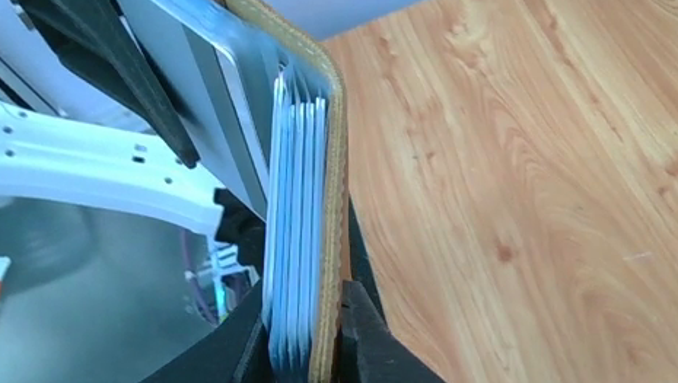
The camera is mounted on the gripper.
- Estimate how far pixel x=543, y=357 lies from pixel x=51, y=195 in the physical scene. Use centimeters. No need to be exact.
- 39 cm
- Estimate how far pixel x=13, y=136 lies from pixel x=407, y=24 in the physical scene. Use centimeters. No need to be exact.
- 45 cm
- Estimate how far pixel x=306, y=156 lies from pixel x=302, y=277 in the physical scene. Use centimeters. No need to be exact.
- 2 cm
